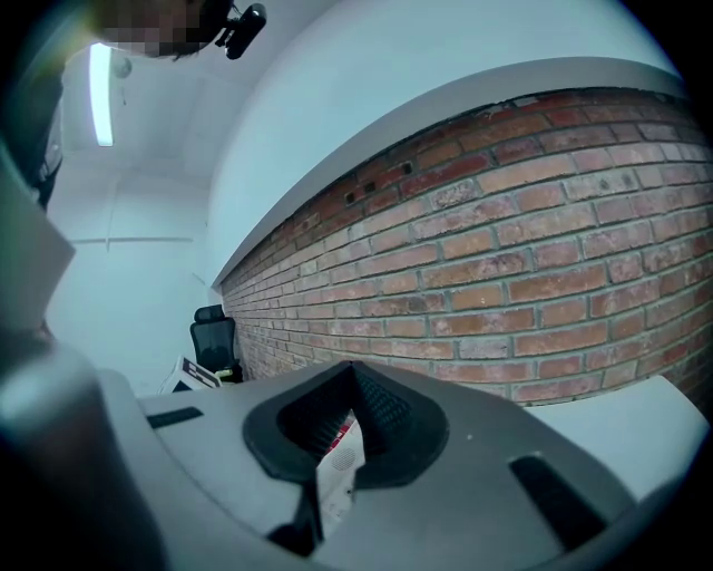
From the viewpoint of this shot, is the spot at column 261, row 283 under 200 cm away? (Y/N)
Y
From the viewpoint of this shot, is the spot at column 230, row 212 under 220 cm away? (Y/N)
Y
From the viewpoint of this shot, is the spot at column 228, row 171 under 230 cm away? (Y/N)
Y
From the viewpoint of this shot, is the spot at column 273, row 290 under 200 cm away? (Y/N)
Y
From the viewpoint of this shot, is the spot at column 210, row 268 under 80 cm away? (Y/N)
N
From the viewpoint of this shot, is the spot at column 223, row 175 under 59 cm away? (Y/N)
N
